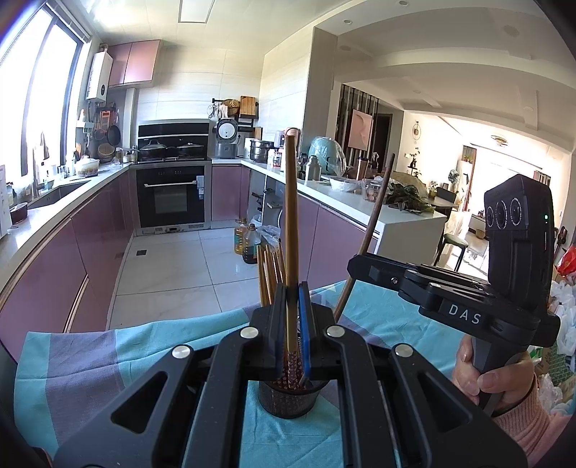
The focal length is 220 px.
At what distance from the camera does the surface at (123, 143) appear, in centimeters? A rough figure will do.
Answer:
199 cm
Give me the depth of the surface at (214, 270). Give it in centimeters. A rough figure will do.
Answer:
179 cm
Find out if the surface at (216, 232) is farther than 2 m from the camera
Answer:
yes
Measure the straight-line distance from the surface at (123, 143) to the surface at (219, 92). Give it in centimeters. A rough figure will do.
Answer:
140 cm
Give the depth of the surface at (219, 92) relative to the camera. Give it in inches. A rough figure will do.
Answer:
93 in
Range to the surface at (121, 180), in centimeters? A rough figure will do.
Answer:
162 cm
